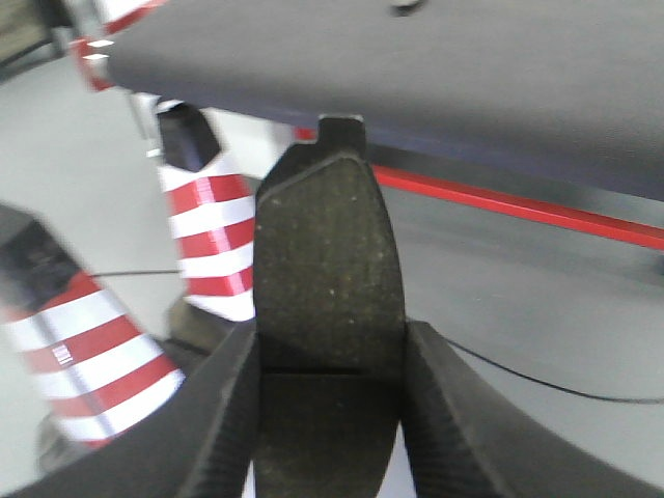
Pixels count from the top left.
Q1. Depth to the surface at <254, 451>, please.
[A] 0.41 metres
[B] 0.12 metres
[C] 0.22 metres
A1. [B]

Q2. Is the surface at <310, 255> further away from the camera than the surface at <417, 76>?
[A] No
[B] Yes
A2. [A]

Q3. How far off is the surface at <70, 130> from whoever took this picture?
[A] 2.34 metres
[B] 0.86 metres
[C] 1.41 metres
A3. [A]

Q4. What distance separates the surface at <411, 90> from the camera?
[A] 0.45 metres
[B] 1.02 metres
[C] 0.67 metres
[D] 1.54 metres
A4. [C]

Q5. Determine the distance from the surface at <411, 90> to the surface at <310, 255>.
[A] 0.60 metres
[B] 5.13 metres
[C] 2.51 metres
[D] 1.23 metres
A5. [A]

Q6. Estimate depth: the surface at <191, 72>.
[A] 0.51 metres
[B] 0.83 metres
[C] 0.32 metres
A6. [B]

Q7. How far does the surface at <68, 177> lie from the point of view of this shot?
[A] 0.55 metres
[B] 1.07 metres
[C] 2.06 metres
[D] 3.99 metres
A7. [C]

